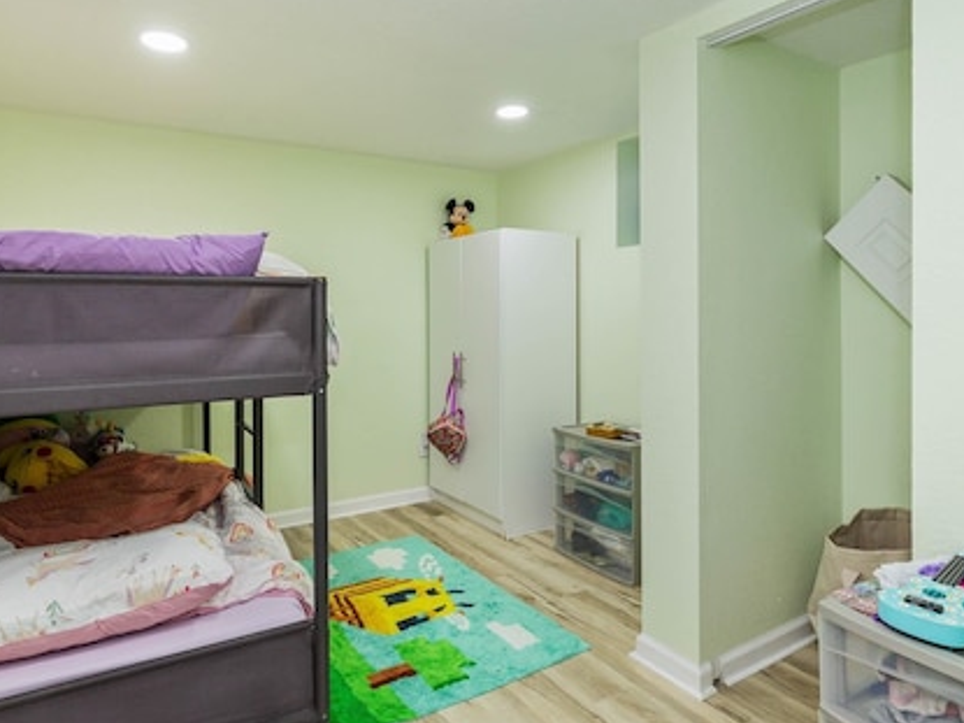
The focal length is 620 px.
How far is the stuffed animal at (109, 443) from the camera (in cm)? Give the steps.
Edge pixels: (89, 455), (135, 443)
Actual size ≈ 22.3 cm
Size in the image = √((135 − 89)² + (455 − 443)²) = 48 px
Depth = focal length × actual size / size in the image = 620 × 22.3 / 48 = 288.0 cm
